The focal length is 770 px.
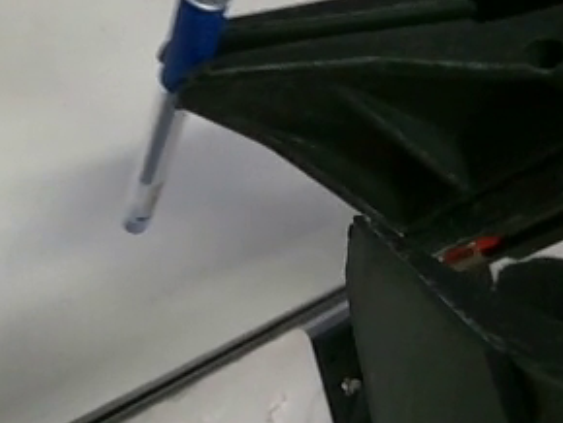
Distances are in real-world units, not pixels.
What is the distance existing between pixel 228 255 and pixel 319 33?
0.301m

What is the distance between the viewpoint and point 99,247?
0.406 meters

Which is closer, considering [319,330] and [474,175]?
[474,175]

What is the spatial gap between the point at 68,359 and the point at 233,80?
0.261 meters

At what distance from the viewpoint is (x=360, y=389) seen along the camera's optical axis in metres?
0.521

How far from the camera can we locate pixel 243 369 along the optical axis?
464 millimetres

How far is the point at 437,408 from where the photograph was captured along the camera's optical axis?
10.1 cm

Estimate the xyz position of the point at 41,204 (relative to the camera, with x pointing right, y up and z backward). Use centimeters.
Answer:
(-12.4, 0.3, -38.4)

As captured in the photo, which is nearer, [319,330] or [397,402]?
[397,402]

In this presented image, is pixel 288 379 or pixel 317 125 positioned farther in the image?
pixel 288 379

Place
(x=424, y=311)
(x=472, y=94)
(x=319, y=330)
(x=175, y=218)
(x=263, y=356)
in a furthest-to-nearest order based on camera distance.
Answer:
(x=319, y=330) > (x=263, y=356) > (x=175, y=218) > (x=472, y=94) > (x=424, y=311)

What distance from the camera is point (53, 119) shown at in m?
0.392

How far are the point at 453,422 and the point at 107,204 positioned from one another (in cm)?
33.7

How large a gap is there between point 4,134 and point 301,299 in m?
0.224

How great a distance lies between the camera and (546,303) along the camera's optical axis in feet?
1.499

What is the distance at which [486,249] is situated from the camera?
211 mm

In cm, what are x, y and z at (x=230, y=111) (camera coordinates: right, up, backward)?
(-1.3, 2.4, -18.2)

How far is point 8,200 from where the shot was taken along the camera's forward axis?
1.220 feet

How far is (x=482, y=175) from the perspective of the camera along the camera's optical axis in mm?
197

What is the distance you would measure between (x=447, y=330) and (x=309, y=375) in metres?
0.409

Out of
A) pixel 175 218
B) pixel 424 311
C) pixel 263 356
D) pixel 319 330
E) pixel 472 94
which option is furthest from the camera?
pixel 319 330

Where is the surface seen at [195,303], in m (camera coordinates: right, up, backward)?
(-0.051, -0.053, -0.447)

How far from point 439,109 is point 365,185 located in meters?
0.029
